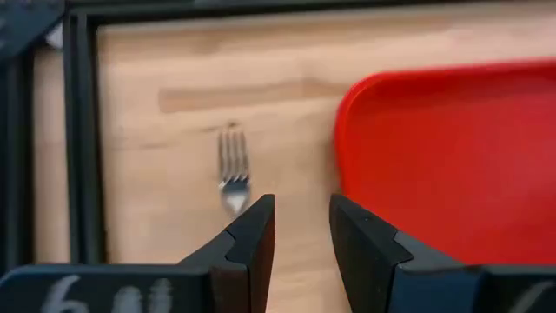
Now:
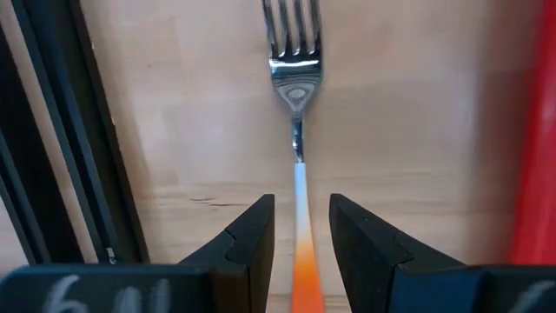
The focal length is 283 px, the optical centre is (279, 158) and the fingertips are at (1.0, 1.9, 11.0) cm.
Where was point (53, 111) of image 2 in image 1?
[73, 215]
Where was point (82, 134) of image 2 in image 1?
[88, 230]
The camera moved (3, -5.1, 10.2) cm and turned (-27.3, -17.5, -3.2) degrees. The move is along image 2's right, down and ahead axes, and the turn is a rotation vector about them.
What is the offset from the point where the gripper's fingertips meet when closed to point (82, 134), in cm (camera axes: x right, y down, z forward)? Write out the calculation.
Match in image 1: (88, 230)
Lens distortion: small
Corrected for the turn = (88, 230) rotated by (27.3, 17.5, 3.2) degrees = (196, 84)
Parallax in x = 196 - 82 = 114 px
Pixels from centre = 196 - 279 = -83 px
Depth = (focal length × move right - pixels from centre × move ahead) / parallax = (283 × 3 - (-83) × 10.2) / 114 = (849 - (-846.6)) / 114 = 1695.6 / 114 = 14.9 cm
Right of the camera ≈ -10.6 cm
Down from the camera ≈ -1.3 cm
Offset = (right, down, depth) - fingertips = (-10.6, -1.3, 14.9) - (1.0, 1.9, 11.0) = (-11.6, -3.2, 3.9) cm
If I closed now, would that point be between the fingertips? no
